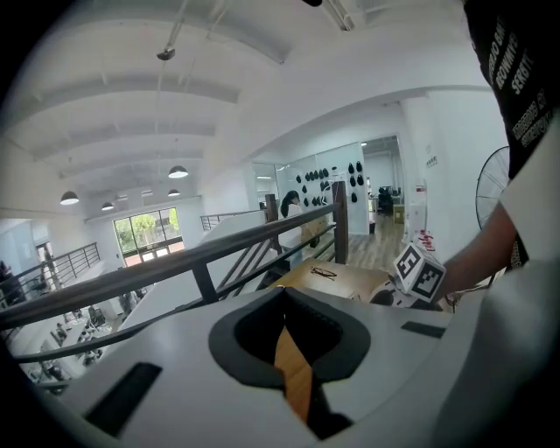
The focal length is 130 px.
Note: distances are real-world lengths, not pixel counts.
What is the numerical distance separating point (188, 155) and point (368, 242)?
21.043 feet

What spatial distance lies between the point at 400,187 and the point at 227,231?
6.526 meters

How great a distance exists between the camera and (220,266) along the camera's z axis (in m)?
1.894

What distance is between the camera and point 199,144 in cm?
383.7

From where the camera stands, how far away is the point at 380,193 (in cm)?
472.2

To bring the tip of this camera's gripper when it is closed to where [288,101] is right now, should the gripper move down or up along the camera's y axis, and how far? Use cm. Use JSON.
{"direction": "up", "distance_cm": 195.6}

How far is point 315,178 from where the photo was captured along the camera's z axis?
149.17 inches

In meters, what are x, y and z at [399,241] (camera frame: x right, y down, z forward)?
(2.583, 0.396, 2.313)

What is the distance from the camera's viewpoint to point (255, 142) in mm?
2354

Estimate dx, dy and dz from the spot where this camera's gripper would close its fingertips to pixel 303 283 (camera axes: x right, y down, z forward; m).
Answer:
(0.098, 0.244, 0.495)

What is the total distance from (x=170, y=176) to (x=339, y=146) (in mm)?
4501

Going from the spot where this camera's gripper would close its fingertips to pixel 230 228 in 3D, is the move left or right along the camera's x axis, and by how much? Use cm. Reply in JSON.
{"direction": "left", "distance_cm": 86.1}

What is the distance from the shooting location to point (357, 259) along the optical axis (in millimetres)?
2065

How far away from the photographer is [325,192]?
12.013 feet

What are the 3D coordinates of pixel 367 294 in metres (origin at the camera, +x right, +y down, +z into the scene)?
(0.350, 0.293, 0.446)

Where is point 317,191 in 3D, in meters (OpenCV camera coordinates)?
(1.082, -0.964, 3.854)

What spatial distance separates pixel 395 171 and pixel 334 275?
6361 mm

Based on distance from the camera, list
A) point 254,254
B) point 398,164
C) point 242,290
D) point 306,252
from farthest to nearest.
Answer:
point 398,164, point 306,252, point 254,254, point 242,290

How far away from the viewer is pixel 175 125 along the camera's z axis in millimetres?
2550

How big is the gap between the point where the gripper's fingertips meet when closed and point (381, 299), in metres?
0.261

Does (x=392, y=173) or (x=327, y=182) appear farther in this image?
(x=392, y=173)

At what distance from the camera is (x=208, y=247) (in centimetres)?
48.3

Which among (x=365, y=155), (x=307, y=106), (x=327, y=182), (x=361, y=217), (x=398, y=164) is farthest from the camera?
(x=365, y=155)

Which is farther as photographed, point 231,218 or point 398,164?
point 398,164

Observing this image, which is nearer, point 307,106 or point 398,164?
point 307,106

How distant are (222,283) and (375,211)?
252.79 inches

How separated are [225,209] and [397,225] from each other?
561.4 cm
